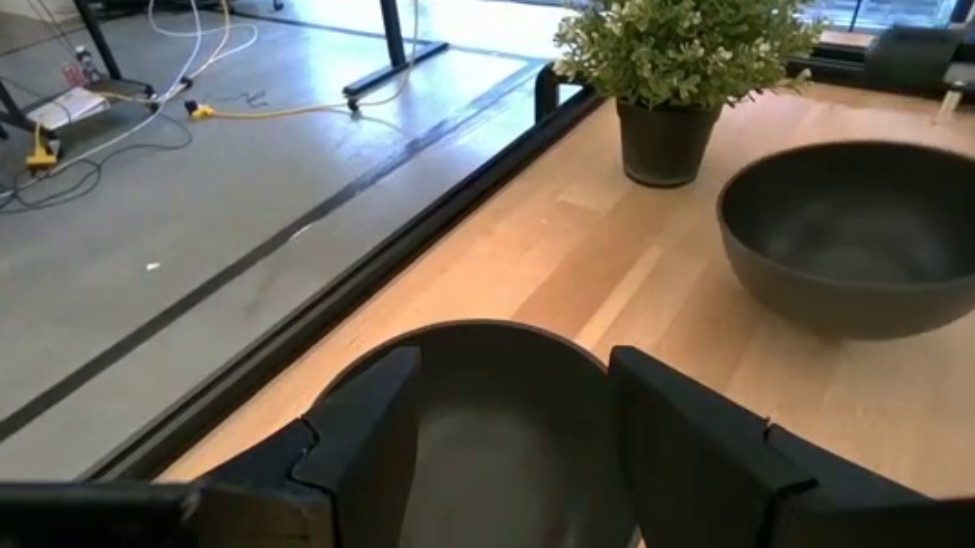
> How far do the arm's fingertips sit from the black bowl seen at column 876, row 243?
roughly 384mm
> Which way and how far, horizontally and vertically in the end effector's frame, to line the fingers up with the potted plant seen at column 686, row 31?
right by 140mm; up by 74mm
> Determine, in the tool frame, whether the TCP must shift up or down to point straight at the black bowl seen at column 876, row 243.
down
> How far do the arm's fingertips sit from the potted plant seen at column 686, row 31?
roughly 370mm
